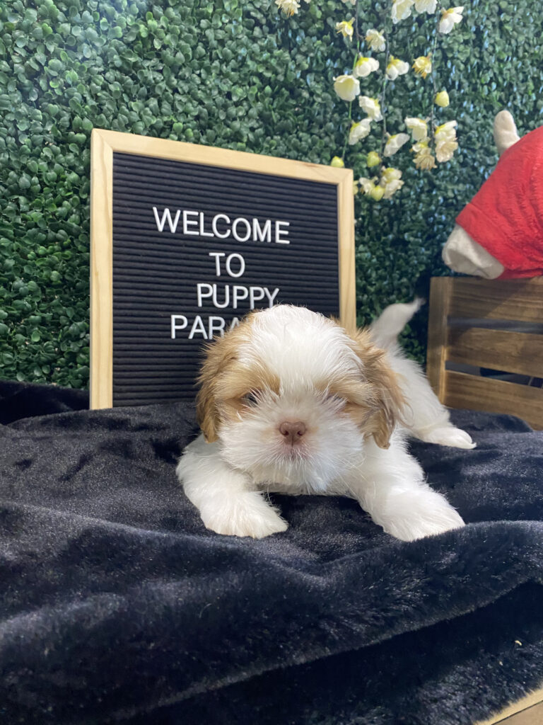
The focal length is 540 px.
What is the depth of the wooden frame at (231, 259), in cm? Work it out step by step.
Edge pixels: (134, 134), (134, 406)
Real span ≈ 25.6 cm
Span in the image = 406 - 134 = 272 px
Distance from the camera = focal length · real span / span in the image = 540 · 25.6 / 272 = 50.8 cm
